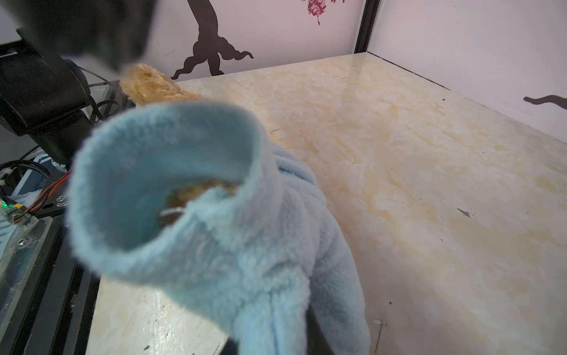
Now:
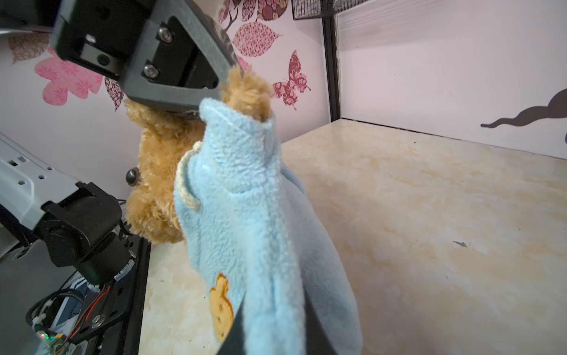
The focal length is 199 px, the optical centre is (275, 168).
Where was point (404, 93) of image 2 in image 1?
[454, 37]
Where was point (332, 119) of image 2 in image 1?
[356, 50]
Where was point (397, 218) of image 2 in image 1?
[405, 173]
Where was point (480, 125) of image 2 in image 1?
[523, 98]
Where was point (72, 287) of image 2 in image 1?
[35, 160]
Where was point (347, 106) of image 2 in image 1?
[377, 40]
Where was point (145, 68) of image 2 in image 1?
out of view
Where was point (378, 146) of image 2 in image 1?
[402, 94]
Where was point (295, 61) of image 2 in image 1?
out of view
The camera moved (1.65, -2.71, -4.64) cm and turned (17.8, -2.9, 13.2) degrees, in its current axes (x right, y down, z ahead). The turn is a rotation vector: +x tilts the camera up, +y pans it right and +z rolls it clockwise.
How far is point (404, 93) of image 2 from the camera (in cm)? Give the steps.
Match in image 1: (454, 37)
Lens distortion: small, but non-square pixels can throw off triangulation
Estimated depth ≈ 58.9 cm
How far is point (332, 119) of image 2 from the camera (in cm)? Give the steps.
Match in image 1: (356, 50)
Lens distortion: small, but non-square pixels can throw off triangulation
Estimated depth ≈ 85.2 cm
